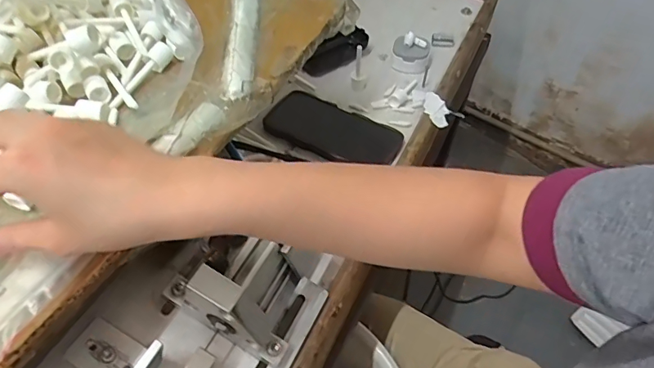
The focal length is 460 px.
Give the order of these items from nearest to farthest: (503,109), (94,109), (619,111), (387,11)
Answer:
(94,109)
(387,11)
(619,111)
(503,109)

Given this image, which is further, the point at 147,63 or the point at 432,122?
the point at 432,122

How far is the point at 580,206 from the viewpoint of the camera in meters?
0.246

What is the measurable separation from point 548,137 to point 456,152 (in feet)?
1.097

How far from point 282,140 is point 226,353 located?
283 mm

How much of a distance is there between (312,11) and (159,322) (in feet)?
1.068

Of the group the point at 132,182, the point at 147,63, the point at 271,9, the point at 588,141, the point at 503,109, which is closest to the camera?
the point at 132,182

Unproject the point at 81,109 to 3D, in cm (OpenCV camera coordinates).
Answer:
(-19.6, -6.0, 36.9)

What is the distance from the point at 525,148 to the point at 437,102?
1.122 m

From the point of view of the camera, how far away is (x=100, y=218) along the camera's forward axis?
0.776ft

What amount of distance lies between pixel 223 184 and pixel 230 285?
11.2 centimetres

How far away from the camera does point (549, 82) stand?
1.411 metres

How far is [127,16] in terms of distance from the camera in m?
0.429

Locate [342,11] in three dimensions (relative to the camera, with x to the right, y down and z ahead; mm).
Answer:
(16, -177, 475)

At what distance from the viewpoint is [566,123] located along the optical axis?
145.6cm

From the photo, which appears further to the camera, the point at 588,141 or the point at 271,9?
the point at 588,141

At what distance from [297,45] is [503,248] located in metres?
0.264

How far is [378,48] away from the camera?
72.5cm

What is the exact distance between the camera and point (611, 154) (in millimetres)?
1369

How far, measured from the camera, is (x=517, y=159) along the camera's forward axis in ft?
5.376

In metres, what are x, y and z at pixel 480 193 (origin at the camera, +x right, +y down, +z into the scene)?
(0.097, 0.006, 0.293)

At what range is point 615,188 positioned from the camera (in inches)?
9.53

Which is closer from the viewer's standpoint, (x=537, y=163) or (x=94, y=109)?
(x=94, y=109)
